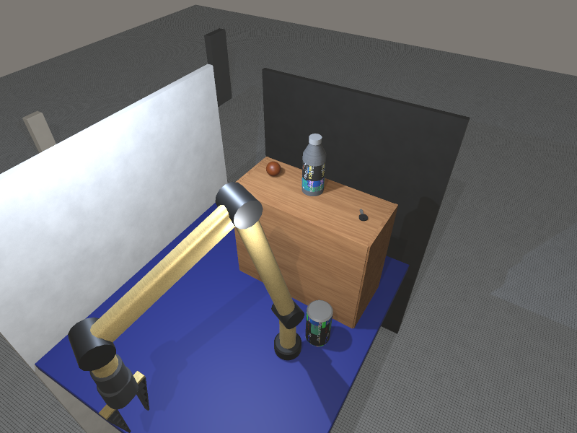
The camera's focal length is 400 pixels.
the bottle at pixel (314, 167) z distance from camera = 965 mm.
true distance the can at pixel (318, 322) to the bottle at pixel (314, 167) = 380 mm.
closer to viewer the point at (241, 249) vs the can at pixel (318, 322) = The can at pixel (318, 322).
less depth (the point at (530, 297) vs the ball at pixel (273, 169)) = The ball at pixel (273, 169).
